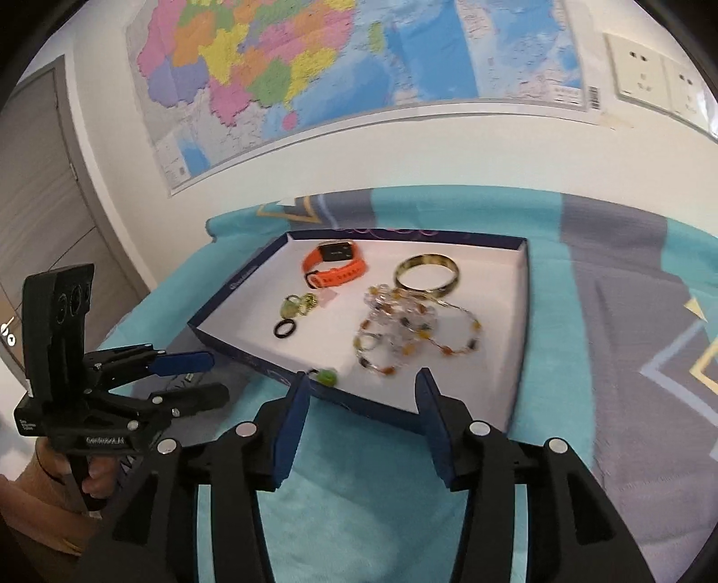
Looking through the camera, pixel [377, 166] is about 34.5 cm away.
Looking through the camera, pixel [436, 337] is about 19.9 cm away.
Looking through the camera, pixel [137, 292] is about 109.5 cm away.
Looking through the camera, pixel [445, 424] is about 8.0 cm away.
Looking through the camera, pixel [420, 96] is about 25.3 cm away.
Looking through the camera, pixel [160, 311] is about 36.2 cm away.
